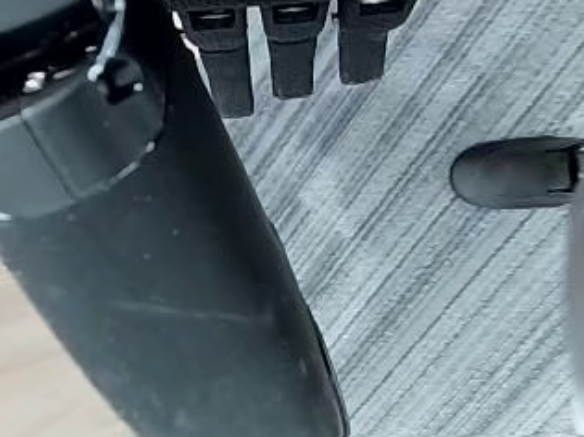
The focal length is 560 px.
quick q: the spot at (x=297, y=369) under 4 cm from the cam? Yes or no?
no
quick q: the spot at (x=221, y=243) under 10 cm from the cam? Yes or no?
yes
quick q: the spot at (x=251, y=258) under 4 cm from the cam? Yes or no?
no
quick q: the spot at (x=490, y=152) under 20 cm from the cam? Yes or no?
no
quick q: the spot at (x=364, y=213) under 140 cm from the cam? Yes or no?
yes
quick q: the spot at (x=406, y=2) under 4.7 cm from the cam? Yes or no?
no
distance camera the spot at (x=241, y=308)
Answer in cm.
around 7.6 cm
